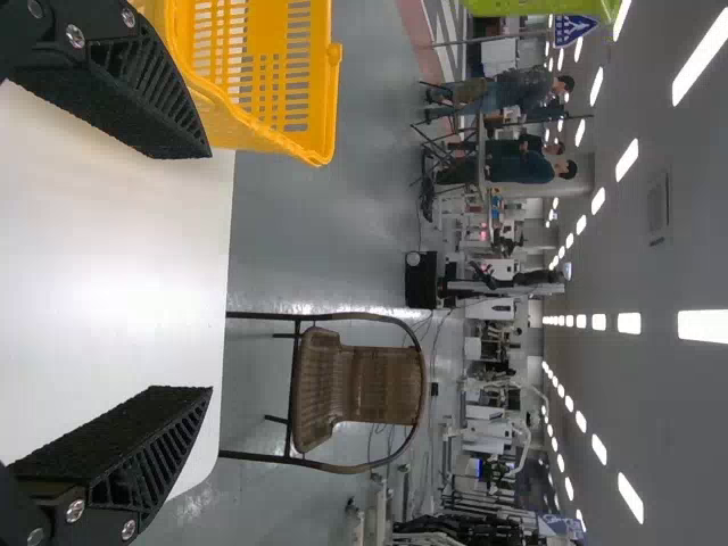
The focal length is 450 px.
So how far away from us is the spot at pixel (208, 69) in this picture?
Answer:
53.3 cm.
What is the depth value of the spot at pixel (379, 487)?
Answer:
368.3 cm.
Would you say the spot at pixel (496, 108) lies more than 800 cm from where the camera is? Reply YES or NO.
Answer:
NO.
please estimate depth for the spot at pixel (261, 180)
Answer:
200.7 cm.
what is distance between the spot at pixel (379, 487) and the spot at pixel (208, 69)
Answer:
376.2 cm.
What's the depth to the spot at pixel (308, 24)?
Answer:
51.3 cm.
